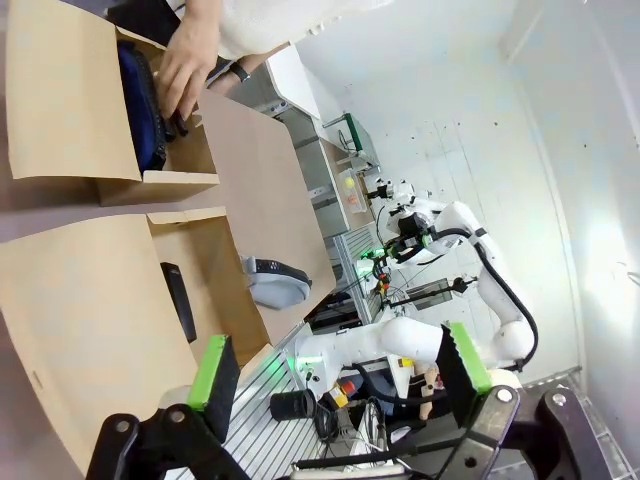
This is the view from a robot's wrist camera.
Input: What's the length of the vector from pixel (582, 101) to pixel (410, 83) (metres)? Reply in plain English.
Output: roughly 1.68 m
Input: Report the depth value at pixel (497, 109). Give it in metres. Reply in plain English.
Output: 3.02 m.
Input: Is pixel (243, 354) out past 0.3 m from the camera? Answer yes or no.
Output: Yes.
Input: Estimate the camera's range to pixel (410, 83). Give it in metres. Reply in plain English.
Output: 3.20 m from the camera.
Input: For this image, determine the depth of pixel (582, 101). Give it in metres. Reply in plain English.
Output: Pixel (582, 101) sits about 1.96 m away.
